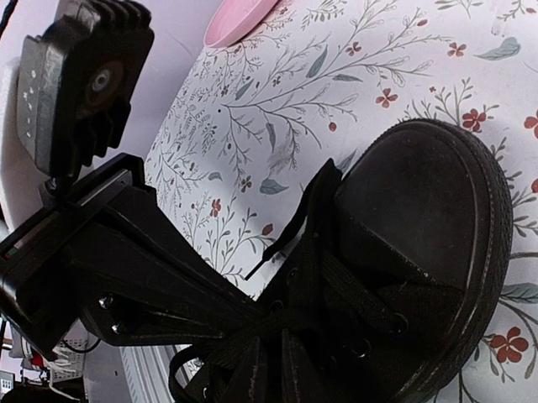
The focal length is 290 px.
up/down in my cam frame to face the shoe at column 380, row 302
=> Up
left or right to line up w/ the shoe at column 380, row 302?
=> Right
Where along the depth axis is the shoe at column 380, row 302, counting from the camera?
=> Approx. 8.4 cm
